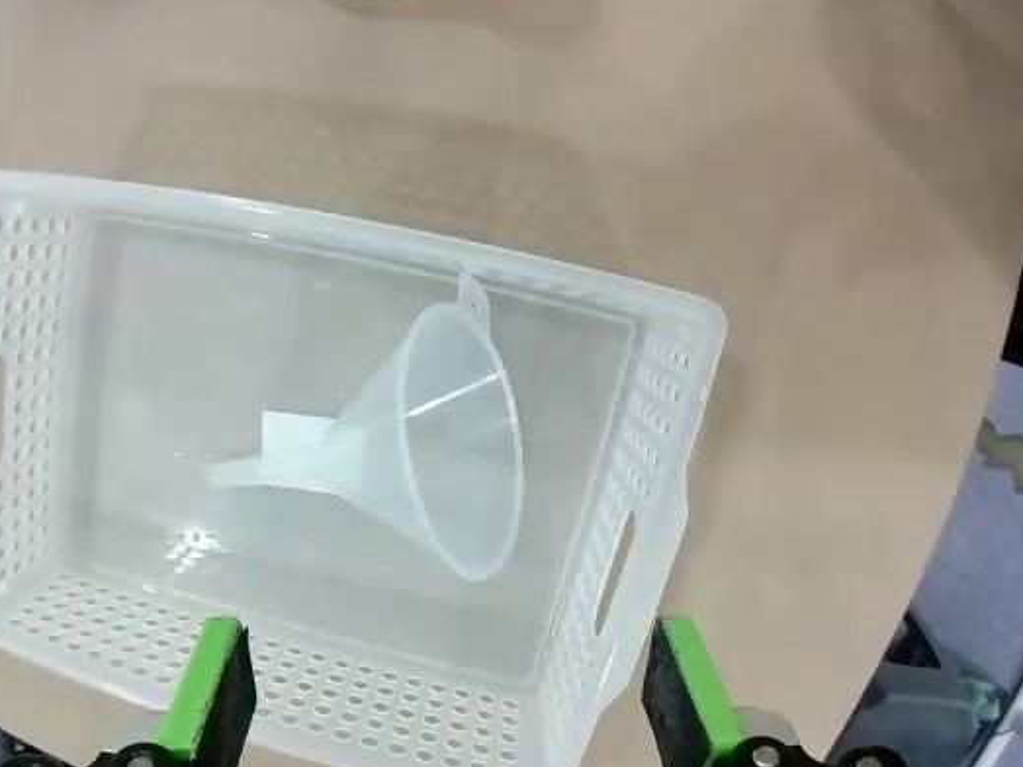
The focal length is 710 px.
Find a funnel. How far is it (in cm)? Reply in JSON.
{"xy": [421, 451], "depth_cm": 31.3}
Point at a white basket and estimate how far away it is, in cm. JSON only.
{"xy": [147, 315], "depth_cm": 31.3}
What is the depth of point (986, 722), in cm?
111.8
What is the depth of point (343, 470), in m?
0.320
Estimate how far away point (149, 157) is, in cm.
29.4
